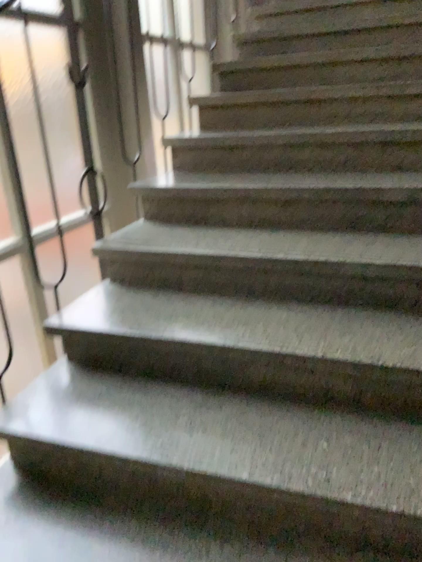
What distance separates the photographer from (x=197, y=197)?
6.12 feet

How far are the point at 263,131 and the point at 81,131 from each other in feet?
3.39

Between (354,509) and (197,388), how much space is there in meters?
0.53

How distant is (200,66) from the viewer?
2.93 meters

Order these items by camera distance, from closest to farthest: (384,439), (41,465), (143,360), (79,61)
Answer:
(384,439) → (41,465) → (143,360) → (79,61)

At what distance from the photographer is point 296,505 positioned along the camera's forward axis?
108 centimetres

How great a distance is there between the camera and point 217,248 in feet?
5.28

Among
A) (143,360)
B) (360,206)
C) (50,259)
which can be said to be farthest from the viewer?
(50,259)

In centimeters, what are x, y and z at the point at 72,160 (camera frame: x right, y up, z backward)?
(-73, 61, -249)

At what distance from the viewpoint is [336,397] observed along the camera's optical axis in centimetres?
128

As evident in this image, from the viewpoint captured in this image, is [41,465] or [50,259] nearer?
[41,465]

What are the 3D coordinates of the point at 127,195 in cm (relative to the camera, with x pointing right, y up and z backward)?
(-45, 43, -255)

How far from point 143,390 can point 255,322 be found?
1.26ft

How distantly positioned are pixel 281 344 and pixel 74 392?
0.62 metres

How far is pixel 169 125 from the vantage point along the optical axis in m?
2.93

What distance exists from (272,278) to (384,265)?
1.14ft

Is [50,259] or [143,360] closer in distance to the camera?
[143,360]

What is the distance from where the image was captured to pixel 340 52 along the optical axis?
7.80 ft

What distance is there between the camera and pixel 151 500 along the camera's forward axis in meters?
1.18

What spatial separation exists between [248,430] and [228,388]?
0.61 feet

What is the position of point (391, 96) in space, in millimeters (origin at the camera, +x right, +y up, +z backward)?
(816, 803, -2117)

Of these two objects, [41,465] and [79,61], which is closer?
[41,465]

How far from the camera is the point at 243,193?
5.88 feet
